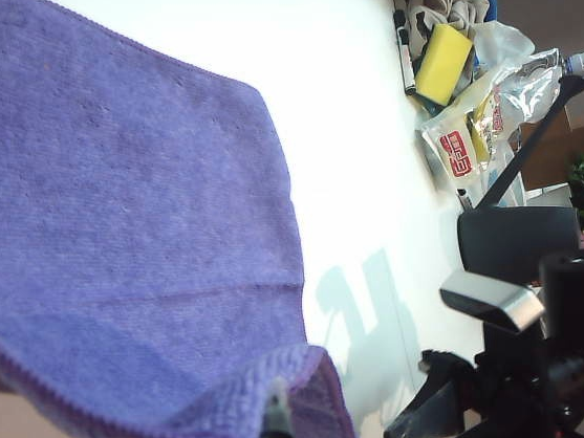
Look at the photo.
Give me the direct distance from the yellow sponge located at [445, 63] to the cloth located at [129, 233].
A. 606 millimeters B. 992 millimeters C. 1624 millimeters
A

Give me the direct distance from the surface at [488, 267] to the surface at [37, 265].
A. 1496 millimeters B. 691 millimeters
B

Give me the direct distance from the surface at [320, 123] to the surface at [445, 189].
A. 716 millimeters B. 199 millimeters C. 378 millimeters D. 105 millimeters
C

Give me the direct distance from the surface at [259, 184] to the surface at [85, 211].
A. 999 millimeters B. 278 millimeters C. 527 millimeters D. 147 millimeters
D

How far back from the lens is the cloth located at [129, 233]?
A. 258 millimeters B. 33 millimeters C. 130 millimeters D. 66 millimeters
A

